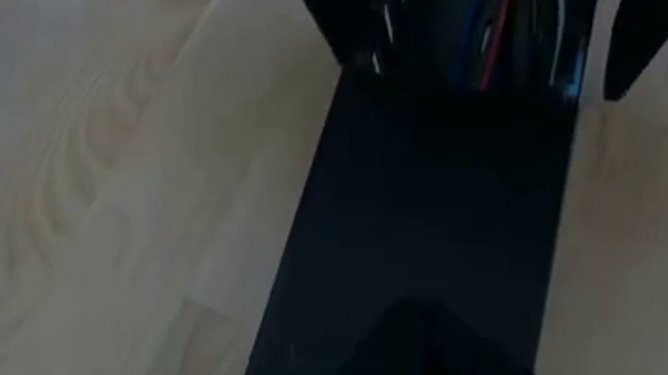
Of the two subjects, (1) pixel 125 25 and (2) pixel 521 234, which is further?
(1) pixel 125 25

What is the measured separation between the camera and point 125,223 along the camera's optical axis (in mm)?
152

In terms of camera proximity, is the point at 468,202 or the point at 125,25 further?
the point at 125,25

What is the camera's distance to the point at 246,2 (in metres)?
0.163

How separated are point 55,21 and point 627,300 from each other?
16.1 centimetres

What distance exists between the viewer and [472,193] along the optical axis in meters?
0.113

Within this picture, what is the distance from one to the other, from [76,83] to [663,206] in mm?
147

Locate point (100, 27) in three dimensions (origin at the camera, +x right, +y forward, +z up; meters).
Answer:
(-0.063, 0.170, 0.043)

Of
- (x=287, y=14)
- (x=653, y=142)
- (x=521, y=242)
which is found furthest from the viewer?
(x=287, y=14)

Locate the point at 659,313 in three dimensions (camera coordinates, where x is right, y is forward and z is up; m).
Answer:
(0.066, 0.121, -0.026)

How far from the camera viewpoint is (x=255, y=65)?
15.7 cm

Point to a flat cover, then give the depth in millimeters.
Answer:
[423, 244], 112 millimeters

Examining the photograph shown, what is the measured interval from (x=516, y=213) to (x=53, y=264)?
111 millimetres

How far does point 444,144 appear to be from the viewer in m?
0.115

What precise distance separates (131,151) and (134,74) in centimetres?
2.1

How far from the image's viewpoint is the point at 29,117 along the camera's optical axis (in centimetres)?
16.7

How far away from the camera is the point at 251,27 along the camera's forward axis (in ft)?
0.528

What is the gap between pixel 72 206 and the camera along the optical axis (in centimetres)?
15.7
